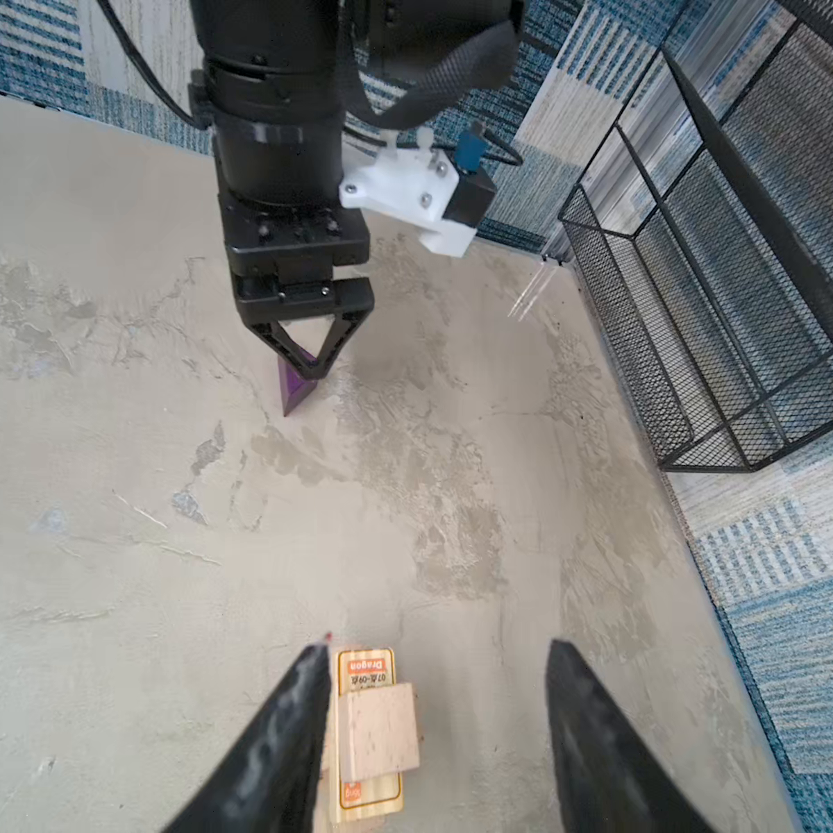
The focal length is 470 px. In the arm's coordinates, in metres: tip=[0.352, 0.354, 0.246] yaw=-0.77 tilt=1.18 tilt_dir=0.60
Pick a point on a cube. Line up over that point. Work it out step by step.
Cube: at (380, 727)
Going straight down, the gripper lands at: (255, 757)
Offset right in the image ≈ 0.036 m
Offset up in the image ≈ 0.006 m
Image right, in the arm's axes = (cos(yaw), sin(yaw)) = (cos(-0.77), sin(-0.77)) = (0.718, -0.696)
Image up, in the arm's axes = (-sin(yaw), cos(yaw)) = (0.696, 0.718)
Move = offset right · image right + offset up · image up = 0.036 · (0.718, -0.696) + 0.006 · (0.696, 0.718) = (0.030, -0.021) m
New position = tip + move = (0.352, 0.354) + (0.030, -0.021) = (0.382, 0.333) m
Distance to move = √(0.030² + (-0.021)²) = 0.037 m
Already lined up (within 0.02 m)? 0.037 ≥ 0.02, so no
